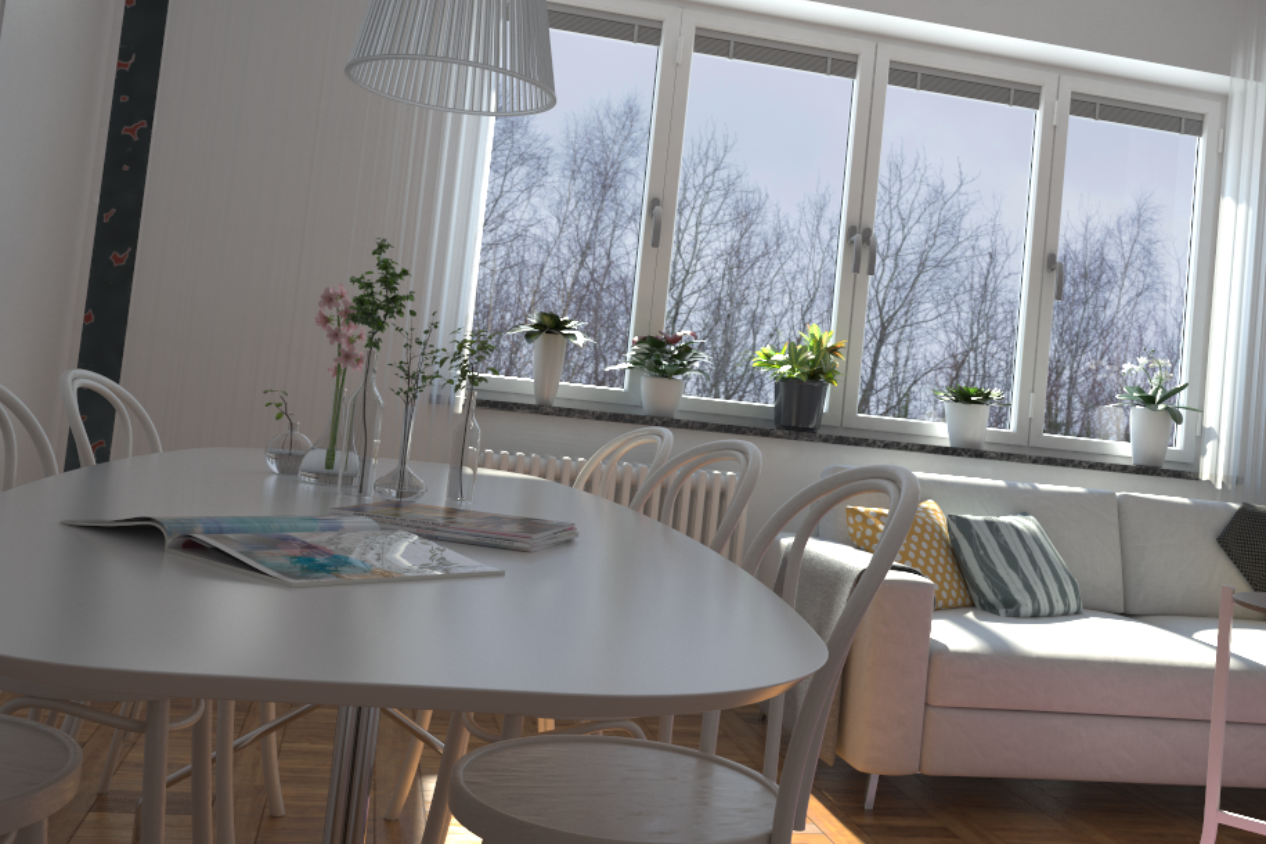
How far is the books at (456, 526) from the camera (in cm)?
159.7
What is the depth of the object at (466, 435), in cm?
209.3
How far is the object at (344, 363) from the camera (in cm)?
214.8
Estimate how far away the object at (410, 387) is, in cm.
194.2
